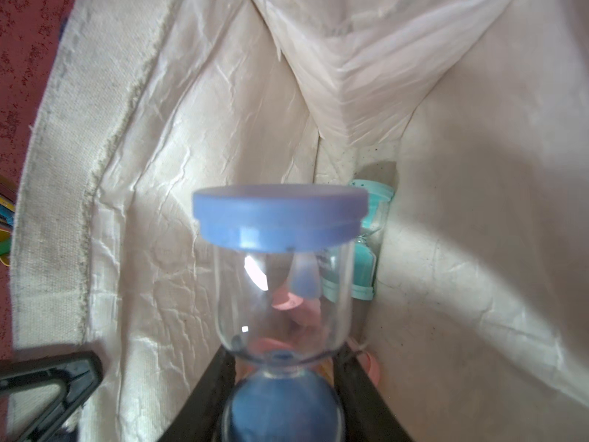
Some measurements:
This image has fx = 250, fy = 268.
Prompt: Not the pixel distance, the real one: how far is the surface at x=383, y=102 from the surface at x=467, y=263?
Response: About 4.9 in.

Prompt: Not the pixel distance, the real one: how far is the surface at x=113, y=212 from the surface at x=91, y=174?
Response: About 0.8 in.

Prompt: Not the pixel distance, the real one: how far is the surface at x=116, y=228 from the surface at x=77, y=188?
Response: About 1.0 in.

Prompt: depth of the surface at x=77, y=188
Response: Roughly 4.4 in from the viewpoint.

